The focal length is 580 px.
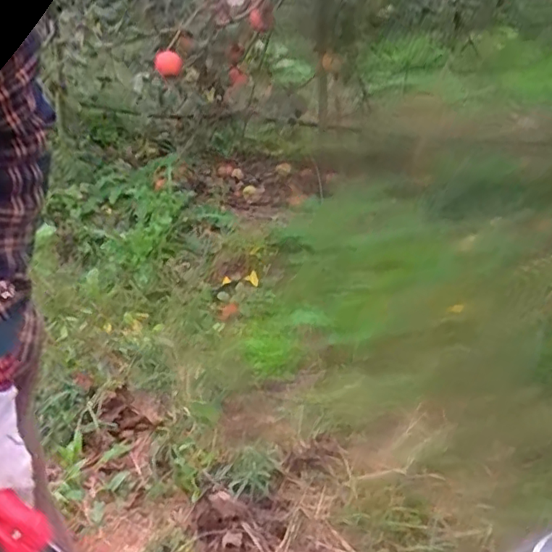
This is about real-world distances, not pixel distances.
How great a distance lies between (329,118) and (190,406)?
1.678 m

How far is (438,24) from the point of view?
2.539m

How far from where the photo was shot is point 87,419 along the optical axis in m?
1.166

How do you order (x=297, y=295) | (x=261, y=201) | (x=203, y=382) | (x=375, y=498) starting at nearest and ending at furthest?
(x=375, y=498), (x=203, y=382), (x=297, y=295), (x=261, y=201)

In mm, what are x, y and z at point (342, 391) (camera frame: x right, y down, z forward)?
(146, 254, 1267)

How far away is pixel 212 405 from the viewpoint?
1.224 m

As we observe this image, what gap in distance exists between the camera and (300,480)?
1062 millimetres

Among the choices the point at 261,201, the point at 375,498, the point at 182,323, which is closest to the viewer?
the point at 375,498

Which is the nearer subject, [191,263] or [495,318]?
[495,318]

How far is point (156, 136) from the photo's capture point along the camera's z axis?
9.275 ft

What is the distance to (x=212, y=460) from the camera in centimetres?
110.7

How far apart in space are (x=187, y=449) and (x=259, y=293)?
731mm

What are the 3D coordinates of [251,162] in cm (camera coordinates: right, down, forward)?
(-11.8, -53.4, 271.3)

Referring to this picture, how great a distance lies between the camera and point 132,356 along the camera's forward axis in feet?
4.583

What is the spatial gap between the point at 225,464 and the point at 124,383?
1.061 feet

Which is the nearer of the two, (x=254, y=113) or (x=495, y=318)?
(x=495, y=318)

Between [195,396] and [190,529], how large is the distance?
0.289 meters

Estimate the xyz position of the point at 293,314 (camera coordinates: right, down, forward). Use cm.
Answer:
(4.9, 10.9, 164.4)

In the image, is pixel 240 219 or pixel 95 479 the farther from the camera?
pixel 240 219

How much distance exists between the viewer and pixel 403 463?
3.271 ft

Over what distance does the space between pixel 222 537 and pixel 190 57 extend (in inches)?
53.71

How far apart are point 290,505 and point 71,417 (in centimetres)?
47.6

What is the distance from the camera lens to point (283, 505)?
1.005 metres
